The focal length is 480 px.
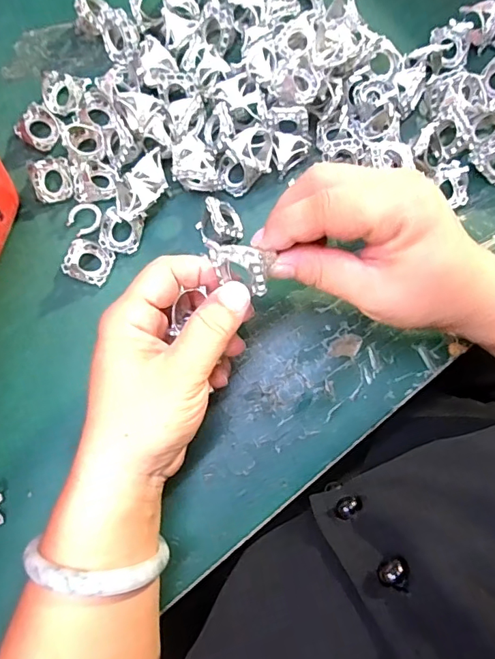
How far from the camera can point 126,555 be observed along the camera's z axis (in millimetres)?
225

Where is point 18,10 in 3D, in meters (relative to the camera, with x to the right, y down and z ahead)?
(-0.170, -0.237, 0.358)

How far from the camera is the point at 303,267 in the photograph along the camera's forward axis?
0.767ft

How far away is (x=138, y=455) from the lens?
21.6 cm

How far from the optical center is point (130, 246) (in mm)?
312

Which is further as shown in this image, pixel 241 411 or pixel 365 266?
pixel 241 411

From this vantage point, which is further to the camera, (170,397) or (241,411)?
(241,411)

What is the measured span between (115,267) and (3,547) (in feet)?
0.59

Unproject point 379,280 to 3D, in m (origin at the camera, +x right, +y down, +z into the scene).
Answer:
(0.061, -0.023, 0.223)

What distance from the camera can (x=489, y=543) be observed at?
0.530 feet

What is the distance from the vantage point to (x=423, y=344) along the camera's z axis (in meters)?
0.30

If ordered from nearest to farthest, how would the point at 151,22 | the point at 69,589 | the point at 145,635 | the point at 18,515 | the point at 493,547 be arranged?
the point at 493,547 → the point at 69,589 → the point at 145,635 → the point at 18,515 → the point at 151,22

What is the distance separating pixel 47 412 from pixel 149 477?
0.11 meters

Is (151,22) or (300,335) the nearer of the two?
(300,335)

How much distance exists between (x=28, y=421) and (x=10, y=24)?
0.951 feet

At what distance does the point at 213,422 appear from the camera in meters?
0.29

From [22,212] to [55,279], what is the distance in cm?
5.4

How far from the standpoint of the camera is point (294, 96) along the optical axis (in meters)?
0.30

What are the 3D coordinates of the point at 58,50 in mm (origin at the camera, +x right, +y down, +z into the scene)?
(-137, -203, 350)

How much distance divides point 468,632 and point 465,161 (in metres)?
0.28

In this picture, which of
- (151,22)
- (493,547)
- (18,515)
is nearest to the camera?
(493,547)

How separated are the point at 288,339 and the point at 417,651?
0.18 meters

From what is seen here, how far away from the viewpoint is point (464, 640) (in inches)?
5.44
